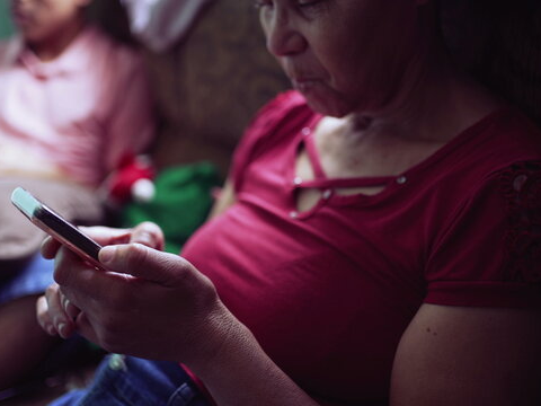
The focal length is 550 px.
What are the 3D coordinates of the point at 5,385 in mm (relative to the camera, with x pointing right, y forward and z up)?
(-460, 937, -315)

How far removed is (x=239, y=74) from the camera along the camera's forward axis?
1.29 meters

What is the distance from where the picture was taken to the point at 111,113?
170 centimetres

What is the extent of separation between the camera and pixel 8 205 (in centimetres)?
104

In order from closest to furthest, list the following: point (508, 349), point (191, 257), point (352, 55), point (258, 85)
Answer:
point (508, 349) < point (352, 55) < point (191, 257) < point (258, 85)

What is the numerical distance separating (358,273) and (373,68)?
0.25 metres

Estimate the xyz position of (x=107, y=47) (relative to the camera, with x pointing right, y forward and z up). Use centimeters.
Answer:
(-54, 179, 51)

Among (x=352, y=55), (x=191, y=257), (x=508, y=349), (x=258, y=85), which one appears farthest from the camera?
(x=258, y=85)

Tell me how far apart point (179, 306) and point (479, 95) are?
45 cm

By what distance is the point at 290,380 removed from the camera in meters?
0.61

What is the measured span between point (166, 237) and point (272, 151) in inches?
20.1

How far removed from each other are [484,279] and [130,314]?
0.35m

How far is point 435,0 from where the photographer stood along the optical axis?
74 centimetres

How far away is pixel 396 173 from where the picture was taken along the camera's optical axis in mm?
701

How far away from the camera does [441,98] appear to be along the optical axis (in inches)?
28.0

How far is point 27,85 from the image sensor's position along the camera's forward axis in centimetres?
172

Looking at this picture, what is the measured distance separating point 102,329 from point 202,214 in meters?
0.77

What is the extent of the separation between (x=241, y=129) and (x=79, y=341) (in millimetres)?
603

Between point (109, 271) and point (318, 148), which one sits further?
point (318, 148)

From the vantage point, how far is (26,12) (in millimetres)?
1671

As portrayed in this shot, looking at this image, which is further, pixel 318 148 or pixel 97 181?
pixel 97 181

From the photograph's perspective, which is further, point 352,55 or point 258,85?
point 258,85

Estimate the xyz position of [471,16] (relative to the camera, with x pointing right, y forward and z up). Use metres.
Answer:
(0.29, 0.80, 0.27)
